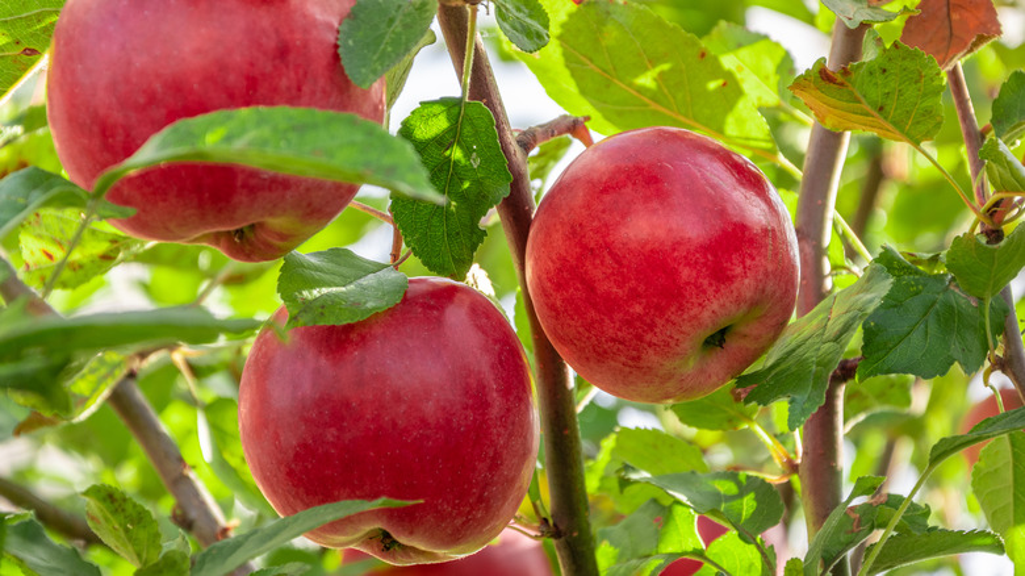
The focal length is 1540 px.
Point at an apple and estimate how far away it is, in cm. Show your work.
Location: (397, 422)
Opposite edges: (239, 420), (536, 428)
Size in pixels = √((536 - 239)² + (428 - 420)²) = 297 px
Real size ≈ 7.6 cm
Distance = focal length × real size / size in pixels = 1540 × 7.6 / 297 = 39.4 cm
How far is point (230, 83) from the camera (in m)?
0.35
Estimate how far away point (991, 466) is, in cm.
45.3
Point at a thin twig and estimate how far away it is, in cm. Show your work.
Location: (555, 132)
Opposite edges: (517, 140), (586, 125)
Size in pixels = √((586 - 517)² + (140 - 125)²) = 71 px
Real size ≈ 2.0 cm
Distance = focal length × real size / size in pixels = 1540 × 2.0 / 71 = 43.4 cm
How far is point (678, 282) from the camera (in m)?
0.40
